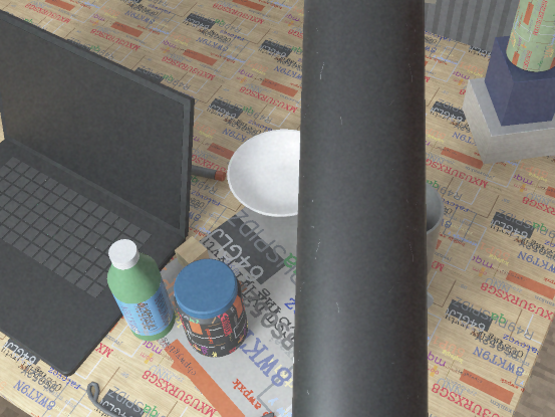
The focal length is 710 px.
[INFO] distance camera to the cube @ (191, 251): 35.6 inches.
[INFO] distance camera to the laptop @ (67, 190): 39.2 inches.
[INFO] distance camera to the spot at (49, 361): 33.3 inches.
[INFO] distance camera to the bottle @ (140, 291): 30.5 inches.
